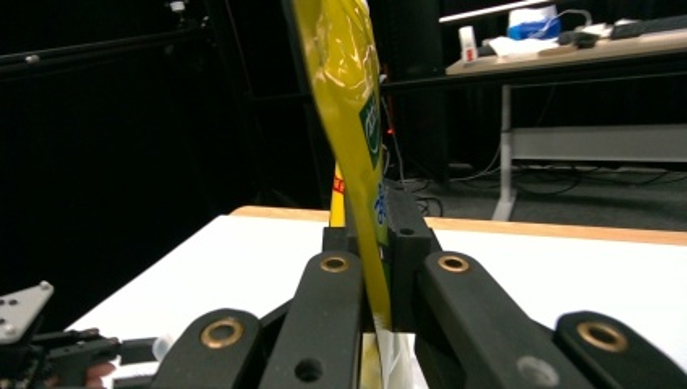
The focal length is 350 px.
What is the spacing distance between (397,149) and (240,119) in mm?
979

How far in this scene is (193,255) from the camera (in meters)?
0.603

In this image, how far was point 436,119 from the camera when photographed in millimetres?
1658

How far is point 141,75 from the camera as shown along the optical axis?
4.030 ft

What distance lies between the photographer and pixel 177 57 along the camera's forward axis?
4.371 feet

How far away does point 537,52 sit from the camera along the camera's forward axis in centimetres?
114.5

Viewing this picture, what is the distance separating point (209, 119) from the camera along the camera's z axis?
1.497m

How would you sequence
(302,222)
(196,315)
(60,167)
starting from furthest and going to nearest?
(60,167)
(302,222)
(196,315)

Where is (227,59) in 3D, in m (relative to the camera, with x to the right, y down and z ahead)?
(-0.457, -0.536, 1.395)

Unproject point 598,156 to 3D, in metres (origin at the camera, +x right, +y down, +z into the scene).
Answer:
(1.092, -0.161, 1.492)

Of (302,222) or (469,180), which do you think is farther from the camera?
(469,180)

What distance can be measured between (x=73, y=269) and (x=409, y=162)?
1675 mm

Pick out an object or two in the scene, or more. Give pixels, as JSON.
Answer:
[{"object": "pouch", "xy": [352, 104]}]

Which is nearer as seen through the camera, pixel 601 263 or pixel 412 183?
pixel 601 263

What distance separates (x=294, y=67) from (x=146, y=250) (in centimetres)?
90.9

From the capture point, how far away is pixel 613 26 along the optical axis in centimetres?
113.7

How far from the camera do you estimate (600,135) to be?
1.454 metres

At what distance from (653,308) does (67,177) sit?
1.339 metres
